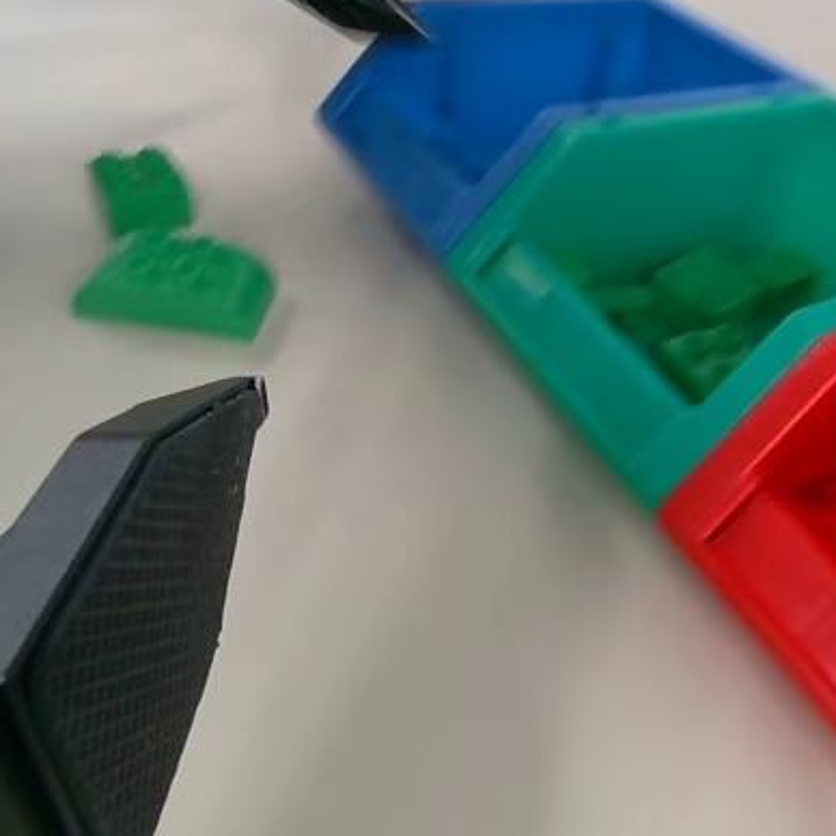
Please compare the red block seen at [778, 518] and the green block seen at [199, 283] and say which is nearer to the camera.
The red block.
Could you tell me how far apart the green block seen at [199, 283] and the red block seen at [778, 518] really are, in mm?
202 mm.
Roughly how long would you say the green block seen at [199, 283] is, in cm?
5.8 cm.
